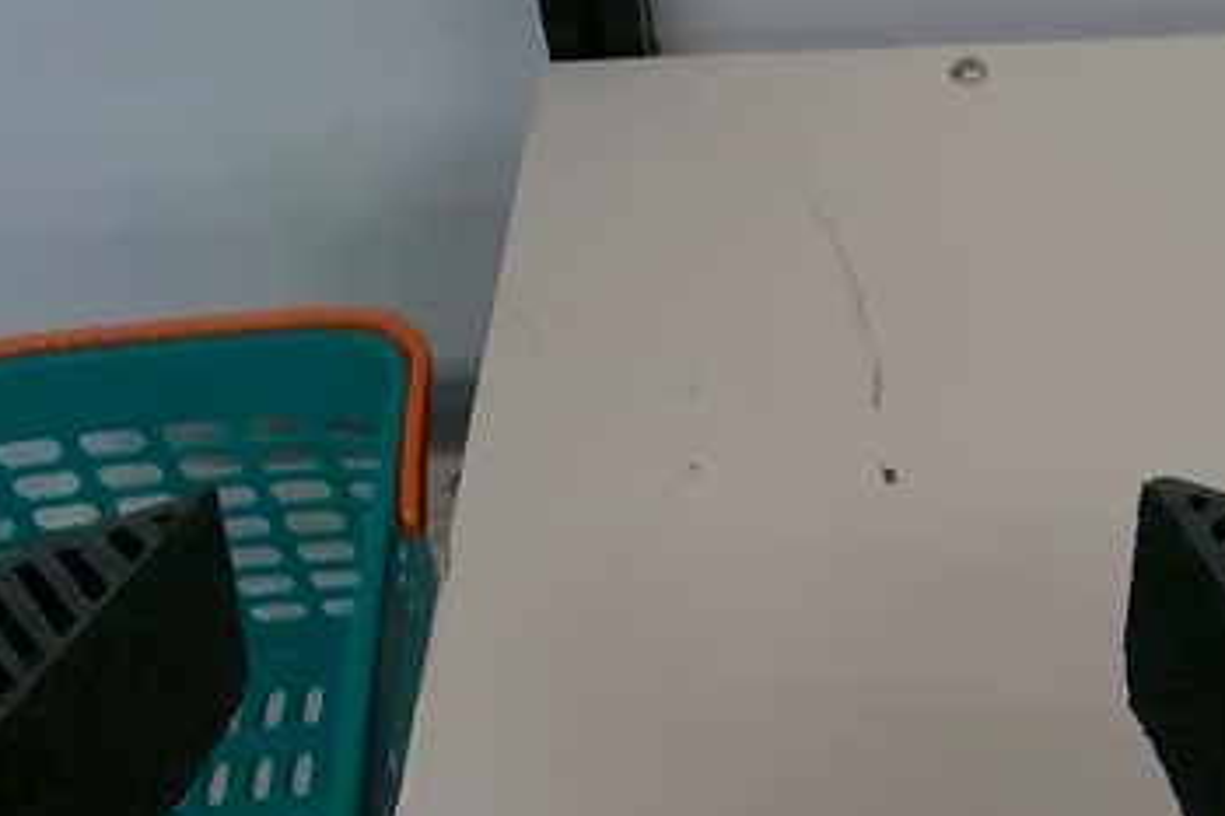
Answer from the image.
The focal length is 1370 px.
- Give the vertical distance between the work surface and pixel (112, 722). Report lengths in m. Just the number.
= 0.221
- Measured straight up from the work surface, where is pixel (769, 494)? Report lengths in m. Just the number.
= 0.000
